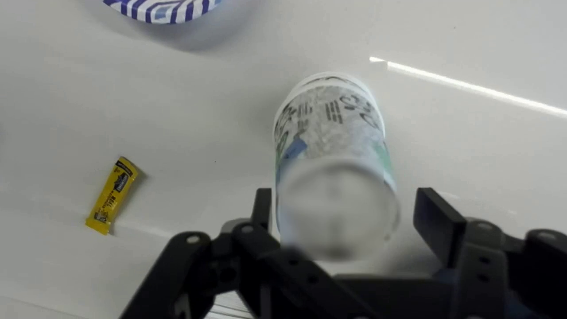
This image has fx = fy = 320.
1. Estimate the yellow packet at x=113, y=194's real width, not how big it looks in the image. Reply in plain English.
That'd be about 2.7 cm.
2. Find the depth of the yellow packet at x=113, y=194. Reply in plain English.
35.9 cm.
